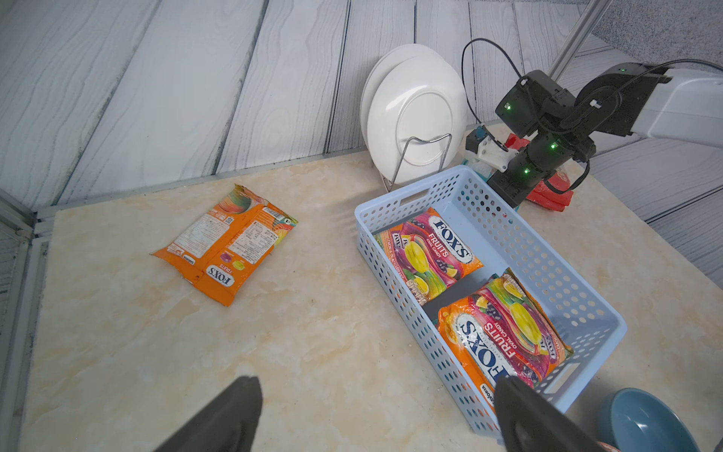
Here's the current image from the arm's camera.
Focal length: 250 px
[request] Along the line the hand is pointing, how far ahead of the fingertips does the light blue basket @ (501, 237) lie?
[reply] Approximately 35.1 centimetres.
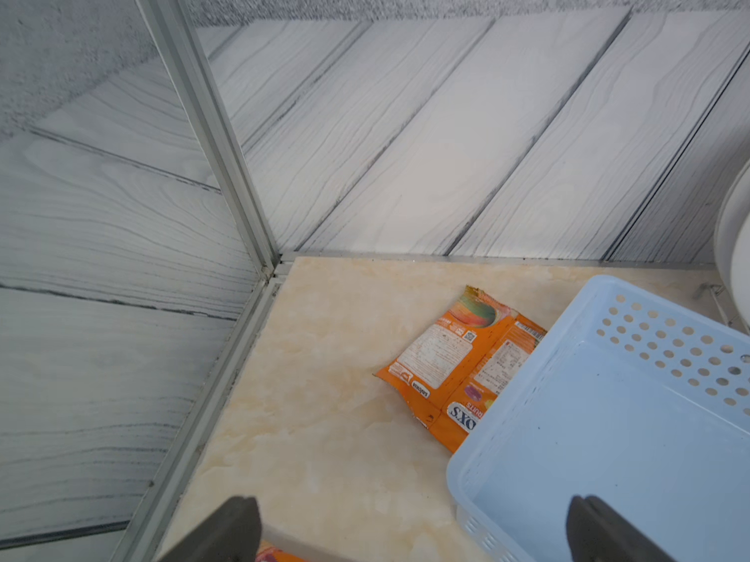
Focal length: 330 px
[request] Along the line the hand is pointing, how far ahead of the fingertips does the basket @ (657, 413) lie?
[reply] Approximately 17.7 centimetres.
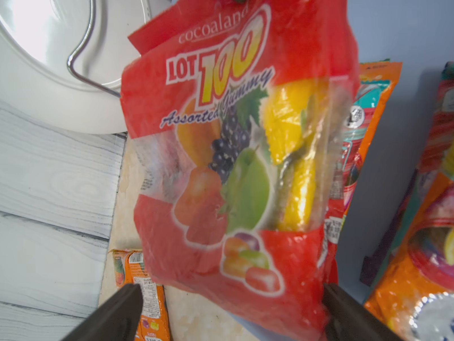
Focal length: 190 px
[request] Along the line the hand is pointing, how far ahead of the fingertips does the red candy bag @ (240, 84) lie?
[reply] Approximately 1.8 centimetres.
